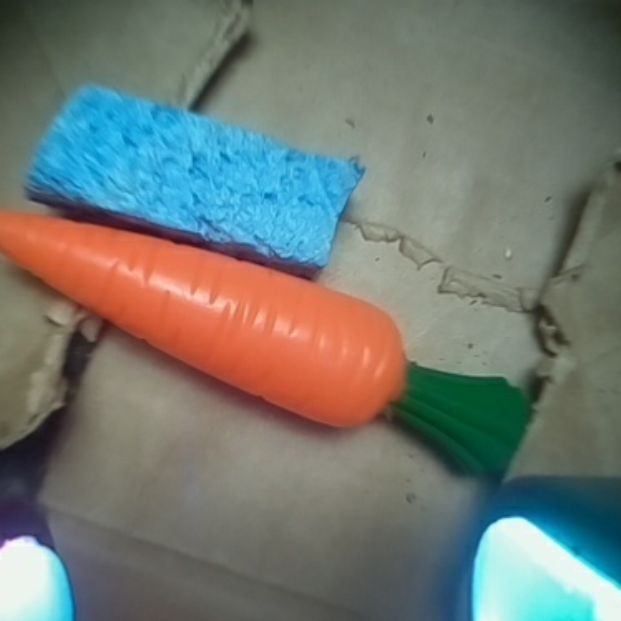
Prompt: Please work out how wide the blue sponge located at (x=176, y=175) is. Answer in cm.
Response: 2.6 cm

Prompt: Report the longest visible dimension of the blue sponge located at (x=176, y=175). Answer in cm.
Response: 6.4 cm

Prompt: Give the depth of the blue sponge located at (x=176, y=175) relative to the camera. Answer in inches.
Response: 4.5 in

